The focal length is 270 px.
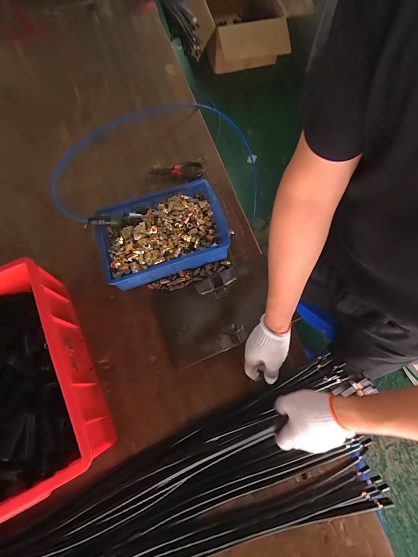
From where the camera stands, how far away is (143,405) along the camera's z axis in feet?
1.915

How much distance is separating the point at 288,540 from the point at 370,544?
147 mm

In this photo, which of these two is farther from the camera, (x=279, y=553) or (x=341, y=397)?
(x=279, y=553)

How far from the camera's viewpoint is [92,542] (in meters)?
0.469

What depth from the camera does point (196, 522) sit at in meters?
0.491

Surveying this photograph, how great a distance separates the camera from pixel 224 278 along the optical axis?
2.142 ft

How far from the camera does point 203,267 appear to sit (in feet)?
2.204

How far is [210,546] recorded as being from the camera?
478mm

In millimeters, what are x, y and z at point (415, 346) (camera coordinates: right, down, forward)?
(403, 133, 525)

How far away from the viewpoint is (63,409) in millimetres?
493

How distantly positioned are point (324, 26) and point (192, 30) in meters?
0.987

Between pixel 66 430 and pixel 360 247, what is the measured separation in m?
0.574

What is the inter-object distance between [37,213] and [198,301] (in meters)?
0.496

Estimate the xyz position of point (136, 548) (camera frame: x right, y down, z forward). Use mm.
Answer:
(-128, 475, 473)

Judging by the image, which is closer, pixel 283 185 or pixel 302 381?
pixel 283 185

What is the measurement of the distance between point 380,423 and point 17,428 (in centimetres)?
56.1

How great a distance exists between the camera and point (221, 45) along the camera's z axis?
182.1cm

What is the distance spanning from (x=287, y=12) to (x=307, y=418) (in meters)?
2.631

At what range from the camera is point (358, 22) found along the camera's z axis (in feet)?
0.700

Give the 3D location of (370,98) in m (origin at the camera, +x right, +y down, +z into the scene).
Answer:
(0.146, -0.162, 0.243)

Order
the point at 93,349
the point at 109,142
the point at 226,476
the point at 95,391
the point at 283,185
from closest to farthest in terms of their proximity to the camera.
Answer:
the point at 283,185 < the point at 226,476 < the point at 95,391 < the point at 93,349 < the point at 109,142

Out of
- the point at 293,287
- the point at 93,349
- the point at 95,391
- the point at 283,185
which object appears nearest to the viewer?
the point at 283,185

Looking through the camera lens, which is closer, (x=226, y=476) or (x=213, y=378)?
(x=226, y=476)
